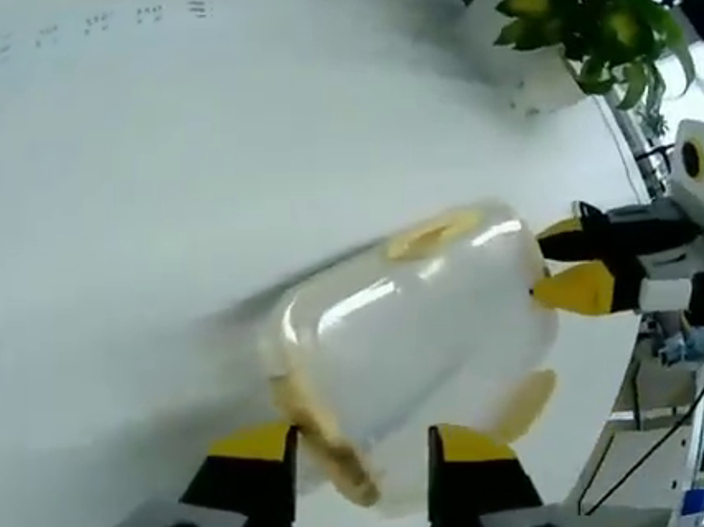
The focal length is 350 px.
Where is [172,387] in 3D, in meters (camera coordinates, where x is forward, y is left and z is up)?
(0.147, 0.089, -0.061)

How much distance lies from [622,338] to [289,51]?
0.64 m

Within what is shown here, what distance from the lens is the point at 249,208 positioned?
0.19 m

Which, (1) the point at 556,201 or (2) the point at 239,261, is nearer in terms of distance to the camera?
(2) the point at 239,261

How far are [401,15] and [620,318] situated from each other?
0.59 meters

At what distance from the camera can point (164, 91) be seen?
0.18m

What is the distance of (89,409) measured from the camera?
12.1 centimetres

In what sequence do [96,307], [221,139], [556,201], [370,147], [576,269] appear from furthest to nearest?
[556,201] > [370,147] > [221,139] > [576,269] > [96,307]

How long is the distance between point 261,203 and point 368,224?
0.242 feet

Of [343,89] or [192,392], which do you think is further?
[343,89]

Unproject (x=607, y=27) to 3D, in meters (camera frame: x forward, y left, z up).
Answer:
(0.228, -0.270, 0.255)

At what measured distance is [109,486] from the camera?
113 millimetres

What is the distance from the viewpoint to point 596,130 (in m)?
0.73

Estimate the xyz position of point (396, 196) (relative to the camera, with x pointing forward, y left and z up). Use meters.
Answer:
(0.252, -0.033, 0.049)

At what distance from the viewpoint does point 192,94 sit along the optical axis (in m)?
0.19

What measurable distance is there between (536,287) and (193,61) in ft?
0.86

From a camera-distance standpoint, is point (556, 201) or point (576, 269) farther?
point (556, 201)

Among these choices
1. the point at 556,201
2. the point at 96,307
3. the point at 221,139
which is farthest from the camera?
the point at 556,201

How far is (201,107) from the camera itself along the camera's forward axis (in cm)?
19.0

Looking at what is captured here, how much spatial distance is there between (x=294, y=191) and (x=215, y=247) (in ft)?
0.20

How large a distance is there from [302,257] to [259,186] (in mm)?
50

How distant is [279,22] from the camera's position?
242mm

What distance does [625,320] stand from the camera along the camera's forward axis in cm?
48.6
